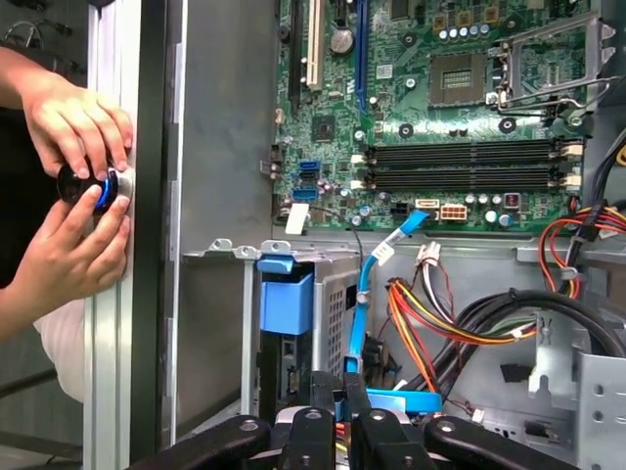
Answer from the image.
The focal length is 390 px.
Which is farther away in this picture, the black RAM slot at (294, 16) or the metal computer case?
The black RAM slot.

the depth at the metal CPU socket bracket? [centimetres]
28.3cm.

